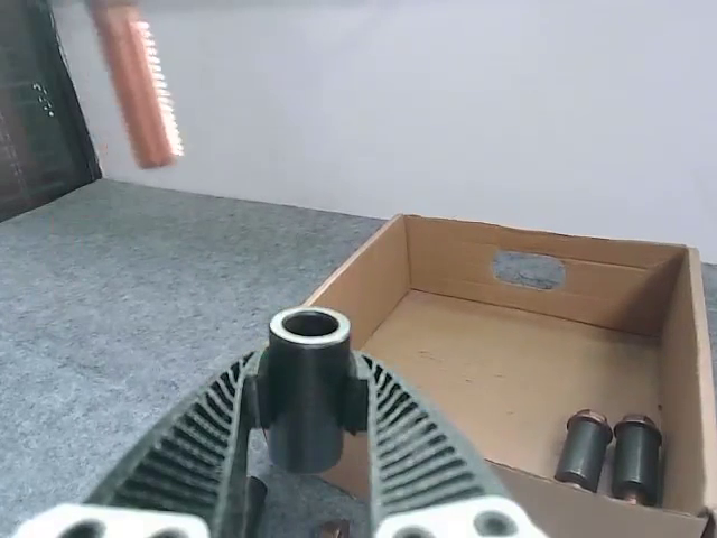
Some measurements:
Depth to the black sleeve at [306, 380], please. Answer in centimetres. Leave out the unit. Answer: 11.2
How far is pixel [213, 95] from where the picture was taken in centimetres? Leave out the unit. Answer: 56.7
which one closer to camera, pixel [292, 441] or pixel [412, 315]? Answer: pixel [292, 441]
